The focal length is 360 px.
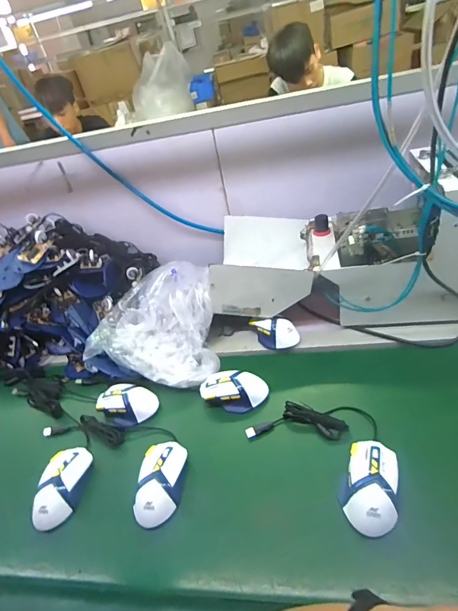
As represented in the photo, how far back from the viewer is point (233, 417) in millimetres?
652

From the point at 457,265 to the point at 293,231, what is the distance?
0.345 meters

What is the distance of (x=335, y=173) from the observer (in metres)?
0.791

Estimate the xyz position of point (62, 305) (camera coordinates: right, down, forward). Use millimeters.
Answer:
(-382, -1, 832)

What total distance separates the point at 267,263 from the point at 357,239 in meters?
0.277

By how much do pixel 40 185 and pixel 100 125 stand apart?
155.9cm

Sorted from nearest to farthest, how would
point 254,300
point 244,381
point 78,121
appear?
point 244,381, point 254,300, point 78,121

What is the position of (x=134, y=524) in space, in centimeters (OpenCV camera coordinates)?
(-14.6, 33.8, 55.8)

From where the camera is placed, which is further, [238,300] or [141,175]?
[141,175]

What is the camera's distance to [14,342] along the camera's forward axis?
862 millimetres

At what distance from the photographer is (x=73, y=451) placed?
64.0 centimetres

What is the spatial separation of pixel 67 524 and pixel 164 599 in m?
0.202

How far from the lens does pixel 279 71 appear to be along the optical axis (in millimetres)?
1711

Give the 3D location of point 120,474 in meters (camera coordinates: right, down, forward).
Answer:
(-0.186, 0.292, 0.623)

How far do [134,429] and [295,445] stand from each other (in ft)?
0.967

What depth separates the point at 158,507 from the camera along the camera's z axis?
53.7 cm

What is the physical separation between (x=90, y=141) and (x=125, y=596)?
0.844 m

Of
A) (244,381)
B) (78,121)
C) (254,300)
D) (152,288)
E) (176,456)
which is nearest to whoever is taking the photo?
(176,456)

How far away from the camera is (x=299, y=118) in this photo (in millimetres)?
737

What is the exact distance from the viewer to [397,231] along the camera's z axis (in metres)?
0.719

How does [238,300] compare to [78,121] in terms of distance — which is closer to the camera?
[238,300]

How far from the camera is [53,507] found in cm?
56.8

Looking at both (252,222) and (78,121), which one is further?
(78,121)
